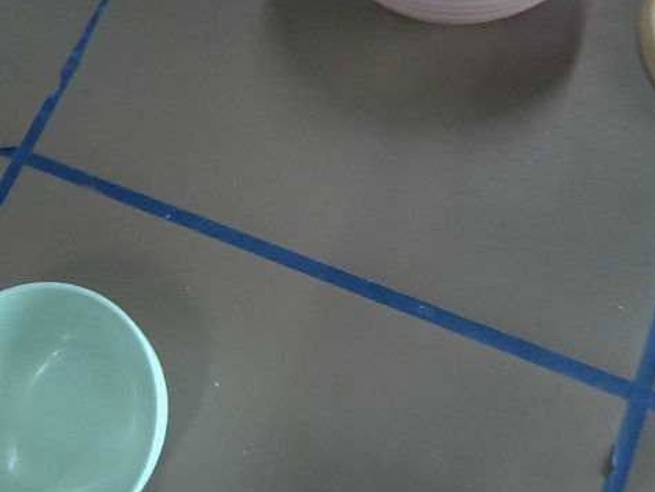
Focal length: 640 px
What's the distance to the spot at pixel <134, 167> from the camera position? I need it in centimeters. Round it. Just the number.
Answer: 41
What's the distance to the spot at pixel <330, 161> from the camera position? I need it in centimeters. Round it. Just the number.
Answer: 39
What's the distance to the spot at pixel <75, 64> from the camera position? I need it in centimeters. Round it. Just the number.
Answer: 43
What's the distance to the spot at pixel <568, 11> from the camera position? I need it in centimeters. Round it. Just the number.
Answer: 40
